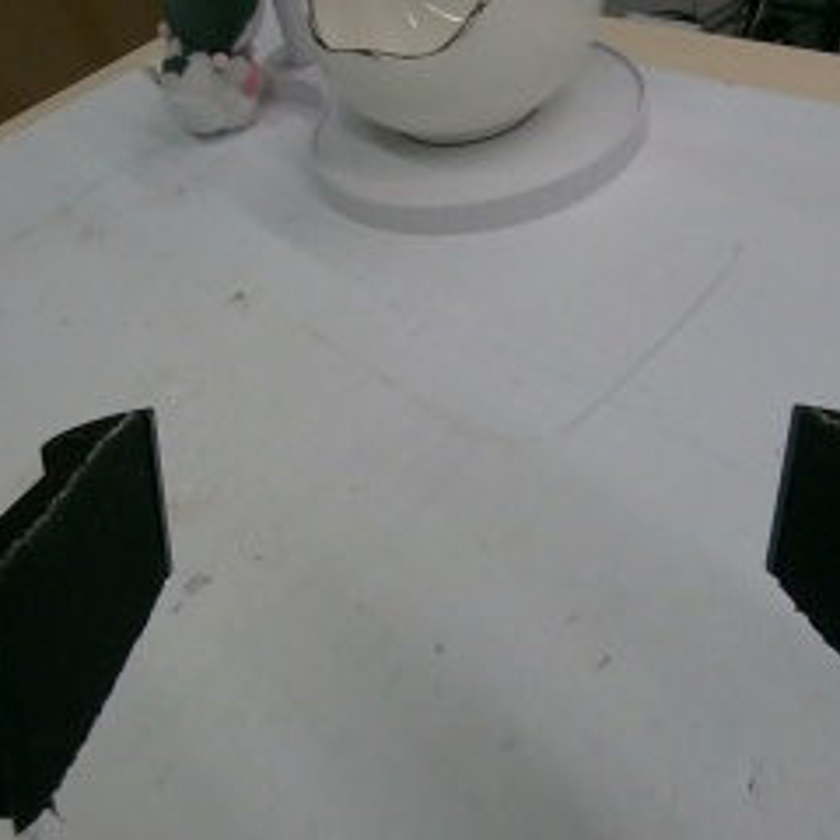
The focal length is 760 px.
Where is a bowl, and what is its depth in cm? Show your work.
Position in the image: (446, 68)
Opposite edges: (323, 71), (575, 71)
Apparent size = 575 − 323 = 252 px
True size ≈ 11.2 cm
Depth = focal length × true size ÷ apparent size = 760 × 11.2 ÷ 252 = 33.8 cm
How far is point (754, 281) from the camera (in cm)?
28.1
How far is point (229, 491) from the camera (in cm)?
26.5
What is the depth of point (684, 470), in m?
0.23
